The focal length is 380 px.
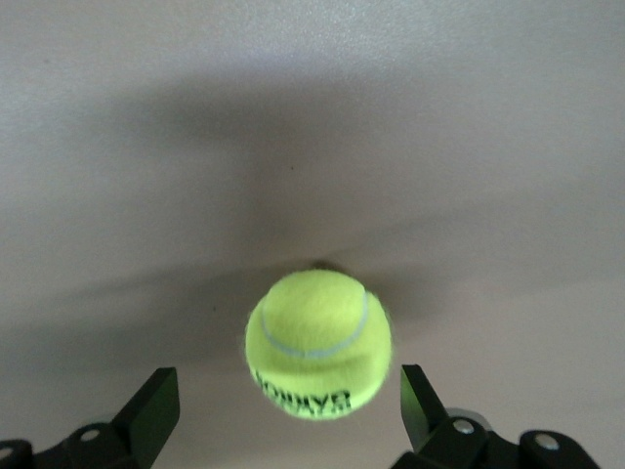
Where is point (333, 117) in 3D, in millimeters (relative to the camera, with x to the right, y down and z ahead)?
(8, -53, 169)

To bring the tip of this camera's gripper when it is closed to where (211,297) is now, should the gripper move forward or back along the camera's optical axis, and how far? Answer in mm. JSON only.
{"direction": "forward", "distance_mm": 43}

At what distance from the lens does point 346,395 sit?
0.155m

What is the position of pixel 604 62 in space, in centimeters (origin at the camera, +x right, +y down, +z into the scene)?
(12.3, -7.4, 15.9)

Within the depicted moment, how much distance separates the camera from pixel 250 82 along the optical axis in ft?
0.534

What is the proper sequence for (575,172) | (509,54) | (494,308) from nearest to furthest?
1. (509,54)
2. (575,172)
3. (494,308)

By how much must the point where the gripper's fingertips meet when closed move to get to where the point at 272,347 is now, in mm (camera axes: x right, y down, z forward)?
(-7, -13, -6)

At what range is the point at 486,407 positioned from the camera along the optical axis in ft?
0.792

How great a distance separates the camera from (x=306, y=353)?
0.153m

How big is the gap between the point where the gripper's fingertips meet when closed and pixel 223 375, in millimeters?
84

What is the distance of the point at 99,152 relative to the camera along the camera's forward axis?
0.175 m

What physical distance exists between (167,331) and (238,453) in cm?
10.9

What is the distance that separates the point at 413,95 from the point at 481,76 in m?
0.030

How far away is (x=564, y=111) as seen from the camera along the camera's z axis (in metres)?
0.167

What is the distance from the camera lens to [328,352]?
0.153 m

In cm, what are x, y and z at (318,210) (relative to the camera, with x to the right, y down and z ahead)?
(0.2, -1.2, 18.7)

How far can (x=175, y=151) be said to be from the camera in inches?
6.88

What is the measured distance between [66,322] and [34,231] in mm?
57

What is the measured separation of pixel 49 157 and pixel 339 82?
0.139 meters

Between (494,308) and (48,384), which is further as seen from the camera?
(48,384)

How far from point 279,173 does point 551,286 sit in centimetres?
15.9

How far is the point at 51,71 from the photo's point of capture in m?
0.161

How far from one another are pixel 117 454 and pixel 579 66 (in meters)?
0.217

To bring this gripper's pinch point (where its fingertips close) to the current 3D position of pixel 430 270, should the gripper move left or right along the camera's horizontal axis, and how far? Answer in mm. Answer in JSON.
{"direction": "right", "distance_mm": 72}

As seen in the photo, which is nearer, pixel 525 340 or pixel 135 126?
pixel 135 126

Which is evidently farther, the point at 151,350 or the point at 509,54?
the point at 151,350

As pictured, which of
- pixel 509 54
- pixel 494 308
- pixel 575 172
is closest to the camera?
pixel 509 54
